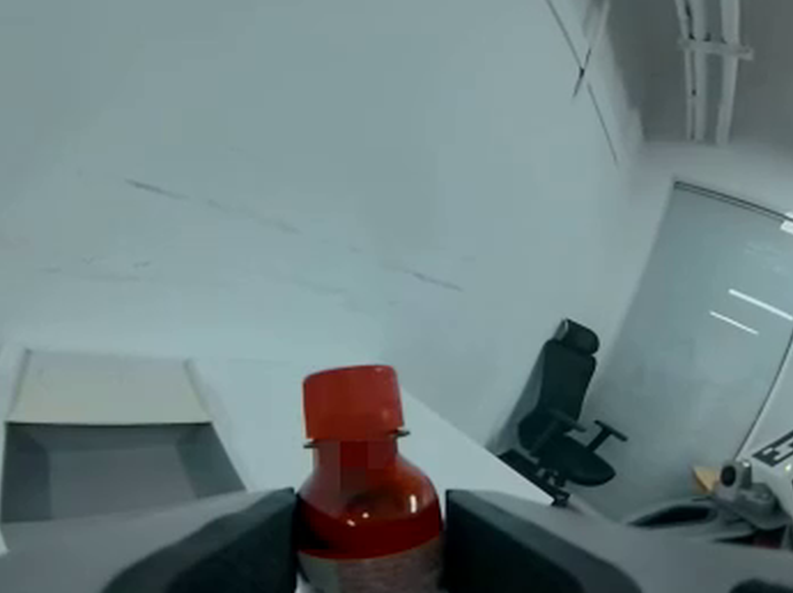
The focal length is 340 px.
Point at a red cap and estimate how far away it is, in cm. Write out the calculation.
Location: (348, 405)
Edge pixels: (305, 408), (401, 399)
Span in the image = sqrt((401 - 305)**2 + (408 - 399)**2) = 96 px
Actual span ~ 2.6 cm
Depth = focal length * actual span / span in the image = 340 * 2.6 / 96 = 9.2 cm
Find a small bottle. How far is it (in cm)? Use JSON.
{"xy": [378, 580], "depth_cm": 7.3}
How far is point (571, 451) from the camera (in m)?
1.773
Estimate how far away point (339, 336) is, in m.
0.852
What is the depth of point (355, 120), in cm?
64.5
